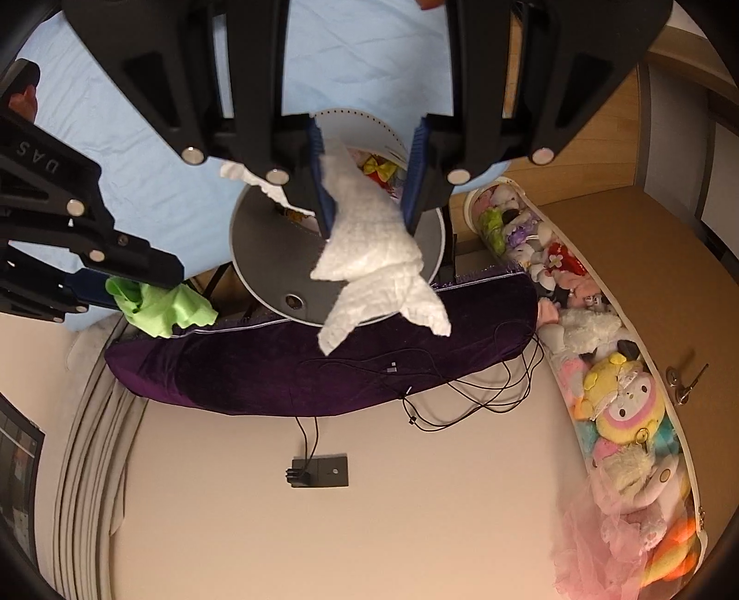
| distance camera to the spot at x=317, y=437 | 75.2 cm |
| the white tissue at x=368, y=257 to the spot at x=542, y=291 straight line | 70.9 cm |
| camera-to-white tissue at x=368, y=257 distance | 10.5 cm |
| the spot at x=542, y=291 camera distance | 64.4 cm |
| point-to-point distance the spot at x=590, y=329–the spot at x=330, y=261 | 63.0 cm |
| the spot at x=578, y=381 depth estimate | 46.8 cm |
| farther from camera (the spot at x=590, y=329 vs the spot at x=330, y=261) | the spot at x=590, y=329 |
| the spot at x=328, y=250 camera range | 10.6 cm |
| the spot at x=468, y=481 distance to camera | 56.3 cm |
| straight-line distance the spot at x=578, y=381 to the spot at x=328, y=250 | 62.4 cm |
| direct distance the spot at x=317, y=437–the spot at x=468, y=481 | 44.1 cm |
